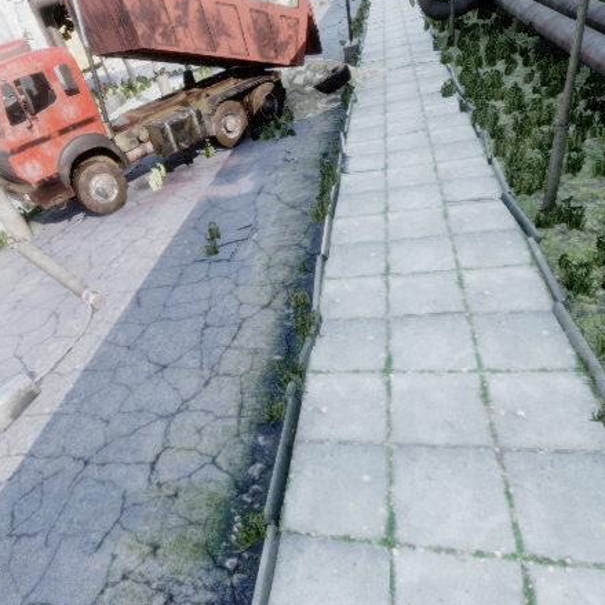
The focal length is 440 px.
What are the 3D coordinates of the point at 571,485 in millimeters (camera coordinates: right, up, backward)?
(2304, -1597, -4037)

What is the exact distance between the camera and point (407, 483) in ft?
14.0

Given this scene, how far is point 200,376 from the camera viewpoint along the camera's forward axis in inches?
230

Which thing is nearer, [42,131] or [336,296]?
[336,296]

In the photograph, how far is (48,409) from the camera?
581 centimetres

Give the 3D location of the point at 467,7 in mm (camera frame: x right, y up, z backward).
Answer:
(6218, 11291, -17851)

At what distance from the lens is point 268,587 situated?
364 centimetres

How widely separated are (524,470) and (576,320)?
7.35ft

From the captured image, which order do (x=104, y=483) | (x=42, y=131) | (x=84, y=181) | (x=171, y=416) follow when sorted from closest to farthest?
(x=104, y=483) → (x=171, y=416) → (x=42, y=131) → (x=84, y=181)

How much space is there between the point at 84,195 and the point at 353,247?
22.9ft

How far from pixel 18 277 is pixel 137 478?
682 centimetres

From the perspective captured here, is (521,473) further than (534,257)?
No

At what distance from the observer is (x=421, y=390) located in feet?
16.7

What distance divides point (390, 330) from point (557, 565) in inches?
119

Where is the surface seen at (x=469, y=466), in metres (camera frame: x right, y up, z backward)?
(1.55, -1.55, -4.30)

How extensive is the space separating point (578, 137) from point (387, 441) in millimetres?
7371

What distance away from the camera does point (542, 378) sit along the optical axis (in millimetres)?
4971

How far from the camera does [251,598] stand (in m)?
3.65

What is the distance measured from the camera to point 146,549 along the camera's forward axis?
4.10 metres

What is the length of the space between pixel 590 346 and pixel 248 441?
3.94 meters

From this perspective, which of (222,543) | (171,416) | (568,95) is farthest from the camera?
(568,95)

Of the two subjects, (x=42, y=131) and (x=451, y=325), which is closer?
(x=451, y=325)

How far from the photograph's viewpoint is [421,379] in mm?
5214
